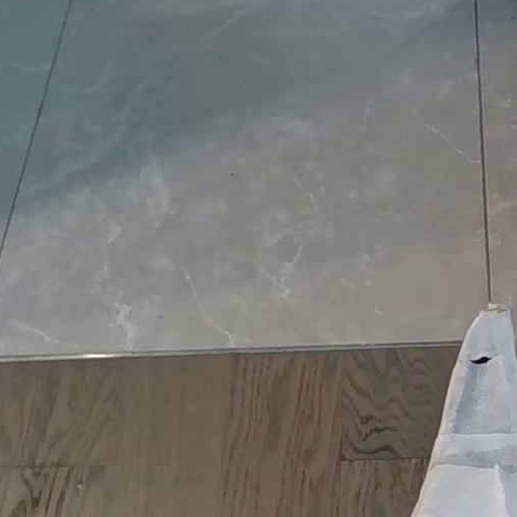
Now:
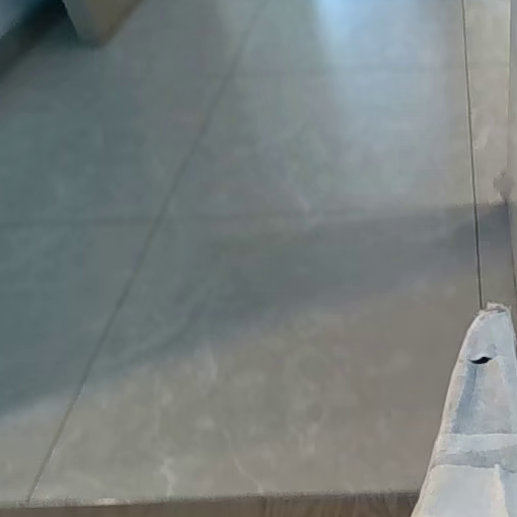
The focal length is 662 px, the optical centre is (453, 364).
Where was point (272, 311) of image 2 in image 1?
[228, 118]
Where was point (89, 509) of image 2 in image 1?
[43, 365]
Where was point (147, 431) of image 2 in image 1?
[96, 272]
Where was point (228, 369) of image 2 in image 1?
[182, 194]
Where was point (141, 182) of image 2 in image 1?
out of view
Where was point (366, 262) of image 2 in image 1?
[339, 49]
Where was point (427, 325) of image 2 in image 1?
[416, 137]
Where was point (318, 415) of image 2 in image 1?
[292, 251]
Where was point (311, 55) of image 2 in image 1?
out of view
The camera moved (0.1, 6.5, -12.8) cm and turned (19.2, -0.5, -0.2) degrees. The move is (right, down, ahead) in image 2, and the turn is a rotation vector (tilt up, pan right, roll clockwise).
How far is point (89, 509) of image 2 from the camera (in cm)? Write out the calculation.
Same point in image 1: (43, 365)
Lens distortion: small
Corrected for the turn = (43, 365) rotated by (-19.2, 0.5, 0.2) degrees = (27, 593)
Disparity in y = 593 − 509 = 84 px
Pixels from centre = 593 − 364 = 229 px
Depth = (focal length × move down − pixels from centre × move ahead) / disparity = (662 × 6.5 − 229 × (-12.8)) / 84 = (4303 − (-2931.2)) / 84 = 7234.2 / 84 = 86.1 cm
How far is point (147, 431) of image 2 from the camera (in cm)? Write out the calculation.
Same point in image 1: (96, 272)
Lens distortion: small
Corrected for the turn = (96, 272) rotated by (-19.2, 0.5, 0.2) degrees = (100, 495)
Disparity in y = 495 − 431 = 64 px
Pixels from centre = 495 − 364 = 131 px
Depth = (focal length × move down − pixels from centre × move ahead) / disparity = (662 × 6.5 − 131 × (-12.8)) / 64 = (4303 − (-1676.8)) / 64 = 5979.8 / 64 = 93.4 cm
